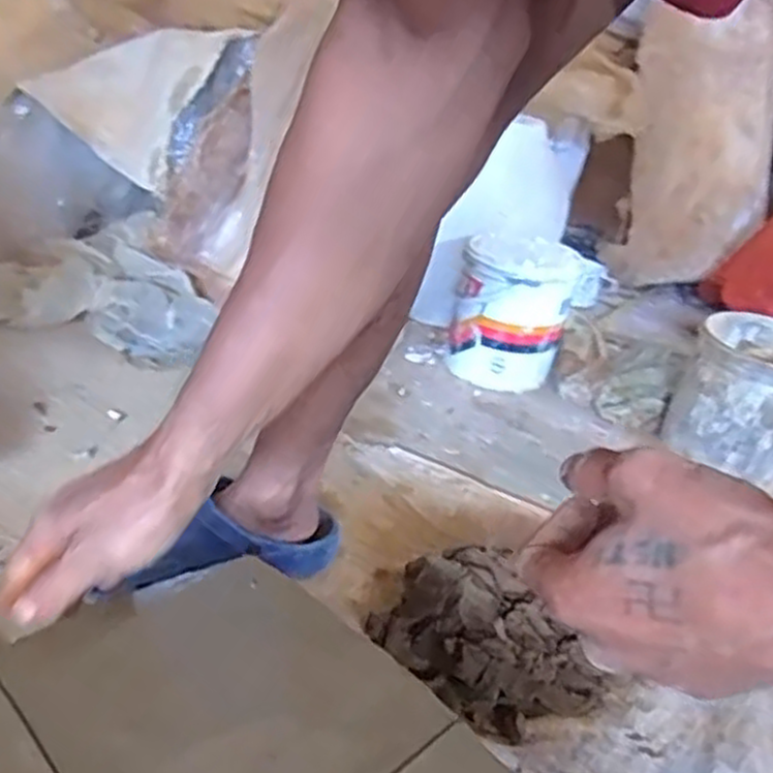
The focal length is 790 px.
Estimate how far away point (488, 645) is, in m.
0.70
